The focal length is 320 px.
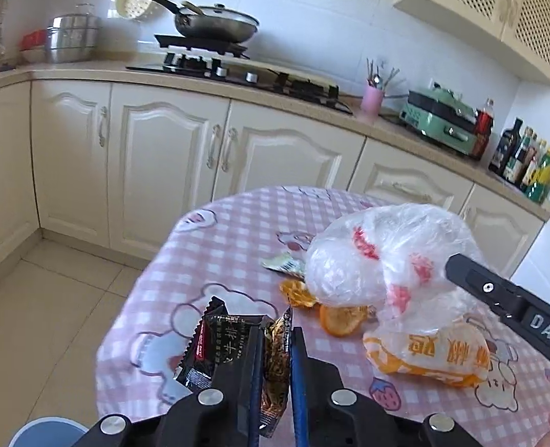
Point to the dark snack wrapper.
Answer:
(224, 345)

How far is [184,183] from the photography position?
1.03 meters

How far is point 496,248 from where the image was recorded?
3.295ft

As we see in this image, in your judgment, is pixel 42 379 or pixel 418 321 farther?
pixel 42 379

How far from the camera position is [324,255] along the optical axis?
0.21 metres

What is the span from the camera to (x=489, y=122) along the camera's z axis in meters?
1.11

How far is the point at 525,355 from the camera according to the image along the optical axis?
0.29m

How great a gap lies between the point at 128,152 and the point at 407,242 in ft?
3.36

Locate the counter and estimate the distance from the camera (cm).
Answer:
[353, 119], 87.3 cm

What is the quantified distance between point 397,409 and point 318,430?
0.18m

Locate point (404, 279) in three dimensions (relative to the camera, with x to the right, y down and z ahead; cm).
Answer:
(8.2, 3.4, 18.7)

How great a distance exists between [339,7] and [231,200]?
1.26 meters

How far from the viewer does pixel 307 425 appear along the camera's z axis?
65 mm

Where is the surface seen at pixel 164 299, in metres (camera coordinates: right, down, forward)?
(-0.091, 0.061, 0.243)

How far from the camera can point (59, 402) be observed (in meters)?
0.66

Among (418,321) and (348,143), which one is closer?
(418,321)

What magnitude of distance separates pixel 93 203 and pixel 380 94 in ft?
4.08

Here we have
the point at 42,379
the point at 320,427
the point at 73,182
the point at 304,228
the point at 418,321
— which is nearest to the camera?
the point at 320,427

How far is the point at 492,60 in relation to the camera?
3.782 ft
